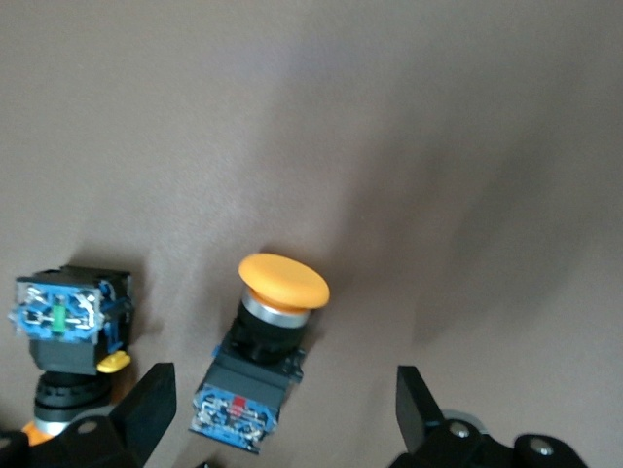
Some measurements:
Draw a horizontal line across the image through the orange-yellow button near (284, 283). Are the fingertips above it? no
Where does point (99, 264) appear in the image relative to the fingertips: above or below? above
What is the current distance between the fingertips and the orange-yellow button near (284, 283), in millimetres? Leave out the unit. 46
